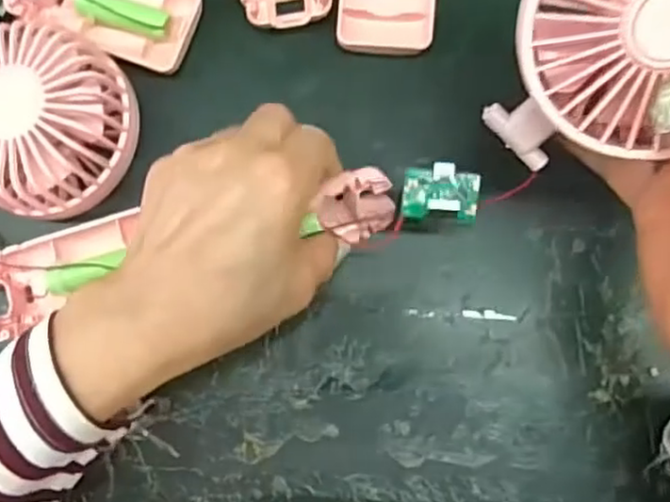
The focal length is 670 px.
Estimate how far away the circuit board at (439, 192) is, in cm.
28.0
